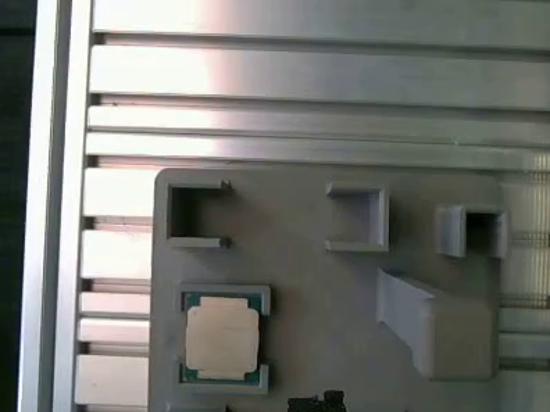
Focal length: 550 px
The distance separating the surface at (x=422, y=225) and the surface at (x=0, y=221) is roughly 113 cm.
From the look of it, the cpu at pixel (x=222, y=335) is 33 cm from the camera.
The surface at (x=39, y=301) sits 35 cm from the camera.
Of the surface at (x=0, y=221) and the surface at (x=70, y=336), the more remote from the camera is the surface at (x=0, y=221).
The picture puts the surface at (x=152, y=337) at a depth of 35 cm.
The range from the camera to the surface at (x=479, y=64) is 35 cm.
In camera coordinates, the surface at (x=445, y=393) has a depth of 34 cm.
